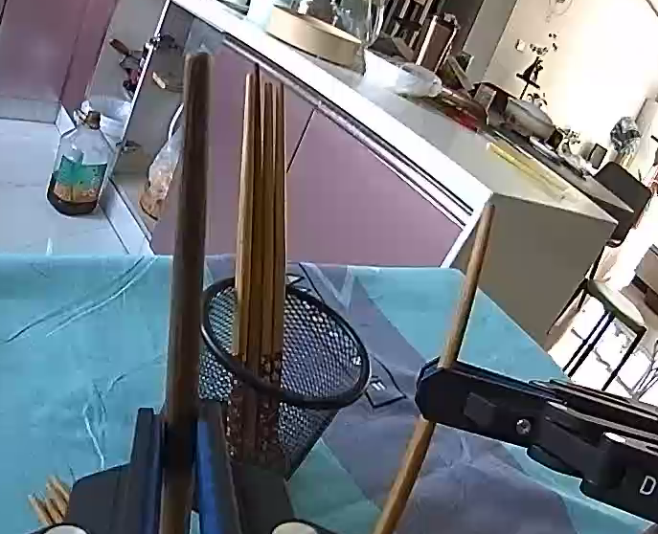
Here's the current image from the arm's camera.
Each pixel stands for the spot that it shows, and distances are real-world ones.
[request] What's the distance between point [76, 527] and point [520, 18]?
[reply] 5.15m.
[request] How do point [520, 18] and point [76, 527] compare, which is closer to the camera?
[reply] Point [76, 527].
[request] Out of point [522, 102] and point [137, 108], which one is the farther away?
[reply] Point [522, 102].
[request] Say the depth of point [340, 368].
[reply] 0.30m.
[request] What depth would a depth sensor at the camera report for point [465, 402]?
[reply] 0.19m.
